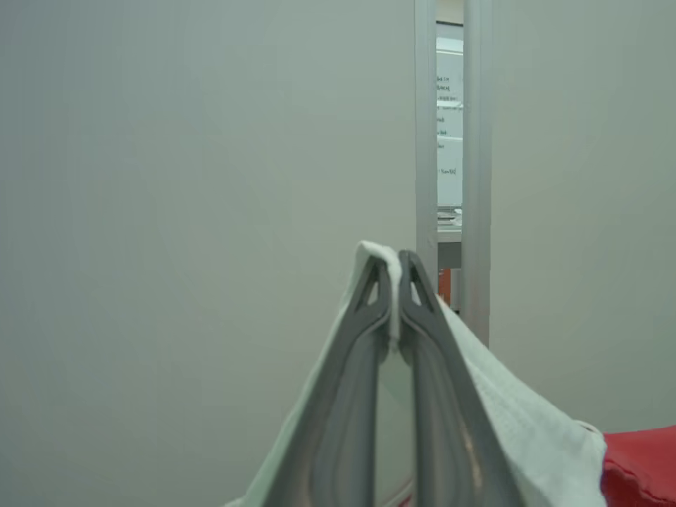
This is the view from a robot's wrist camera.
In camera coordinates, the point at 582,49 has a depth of 440 millimeters.
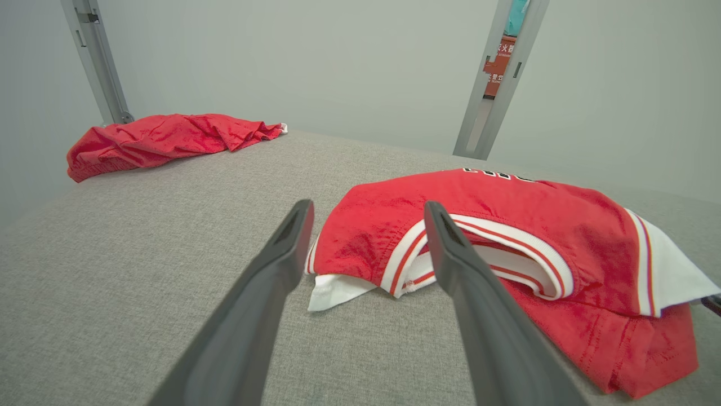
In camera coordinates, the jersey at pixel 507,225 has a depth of 221 millimeters.
